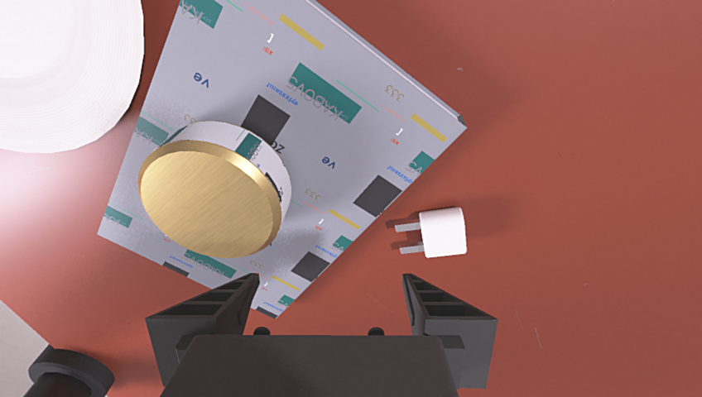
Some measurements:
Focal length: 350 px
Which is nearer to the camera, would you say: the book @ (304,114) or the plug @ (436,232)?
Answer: book
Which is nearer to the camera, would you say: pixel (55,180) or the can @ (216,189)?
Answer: can @ (216,189)
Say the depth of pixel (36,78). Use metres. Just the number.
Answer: 0.219
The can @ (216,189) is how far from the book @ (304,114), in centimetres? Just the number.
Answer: 6.5
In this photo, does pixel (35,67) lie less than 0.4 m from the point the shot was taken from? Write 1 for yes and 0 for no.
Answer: 1
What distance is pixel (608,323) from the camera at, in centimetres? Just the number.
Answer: 31.2
